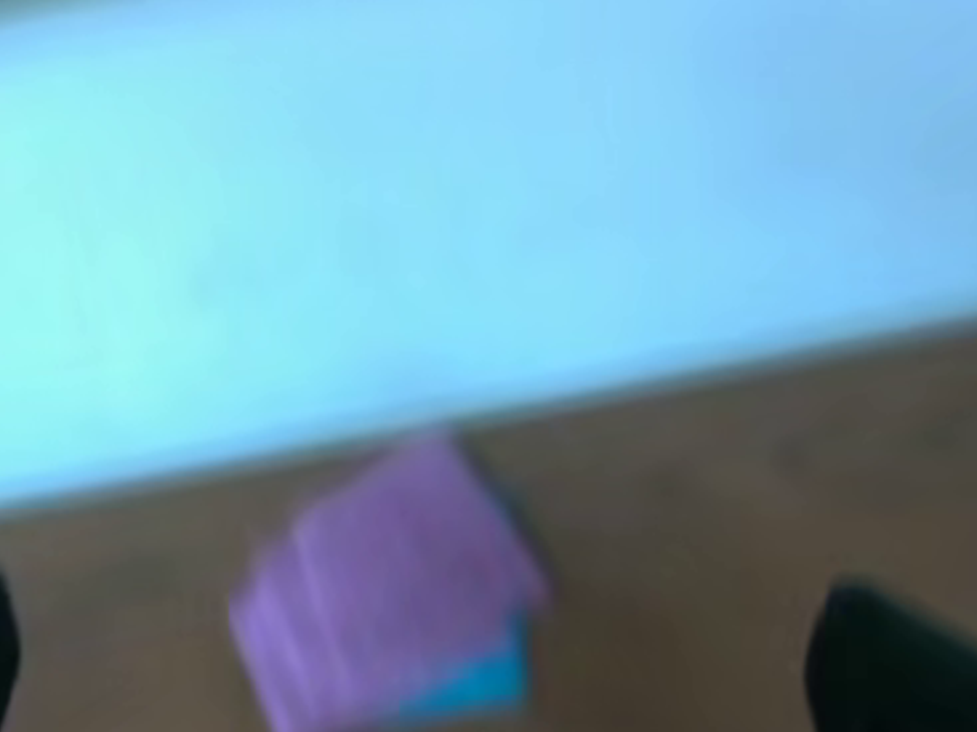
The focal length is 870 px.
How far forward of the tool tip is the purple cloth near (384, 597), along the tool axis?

0.309 m or so.

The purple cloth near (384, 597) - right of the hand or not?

No.

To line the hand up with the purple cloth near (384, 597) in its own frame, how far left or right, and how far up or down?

The gripper should go 0.013 m to the left and 0.302 m down.

